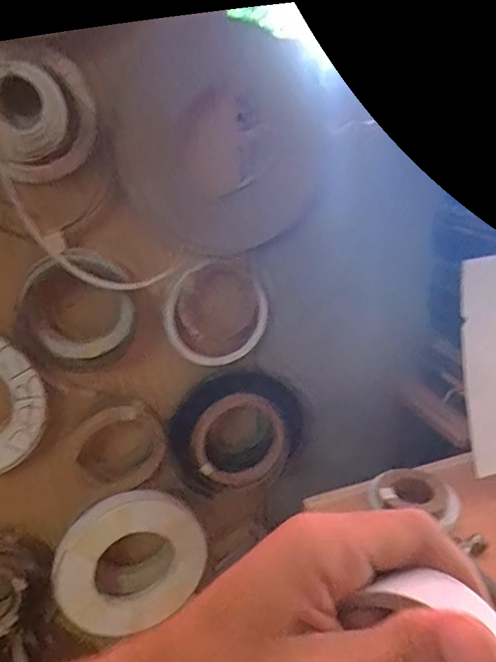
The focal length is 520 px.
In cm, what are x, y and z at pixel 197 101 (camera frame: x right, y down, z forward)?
(-8.5, -39.1, 88.0)

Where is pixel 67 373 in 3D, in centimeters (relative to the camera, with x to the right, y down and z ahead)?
(-30.4, 7.1, 87.0)

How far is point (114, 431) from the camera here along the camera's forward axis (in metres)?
0.94

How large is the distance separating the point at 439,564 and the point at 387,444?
949mm

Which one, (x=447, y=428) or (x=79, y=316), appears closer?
(x=79, y=316)

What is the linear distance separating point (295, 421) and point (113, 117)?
665 millimetres

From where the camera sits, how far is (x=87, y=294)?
2.913 feet

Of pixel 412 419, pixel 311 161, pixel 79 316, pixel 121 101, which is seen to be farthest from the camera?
pixel 412 419

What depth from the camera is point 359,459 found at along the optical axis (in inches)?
43.41

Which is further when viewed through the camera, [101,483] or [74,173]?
[101,483]

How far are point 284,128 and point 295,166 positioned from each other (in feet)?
0.23

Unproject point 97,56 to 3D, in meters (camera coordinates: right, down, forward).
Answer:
(-0.222, -0.404, 0.761)

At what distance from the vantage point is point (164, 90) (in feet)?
2.77

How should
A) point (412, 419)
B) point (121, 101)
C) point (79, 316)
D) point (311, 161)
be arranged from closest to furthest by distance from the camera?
point (121, 101), point (79, 316), point (311, 161), point (412, 419)

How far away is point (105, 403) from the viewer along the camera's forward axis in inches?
35.57

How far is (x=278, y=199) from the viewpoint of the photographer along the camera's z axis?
3.147 ft

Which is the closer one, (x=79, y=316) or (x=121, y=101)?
(x=121, y=101)

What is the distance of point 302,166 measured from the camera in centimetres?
97.4

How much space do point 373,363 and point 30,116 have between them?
0.77 meters

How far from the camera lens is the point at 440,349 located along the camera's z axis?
1.09 metres

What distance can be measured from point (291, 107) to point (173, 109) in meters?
0.22

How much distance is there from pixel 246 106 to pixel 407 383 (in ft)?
2.09

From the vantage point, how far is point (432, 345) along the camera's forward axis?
1086mm
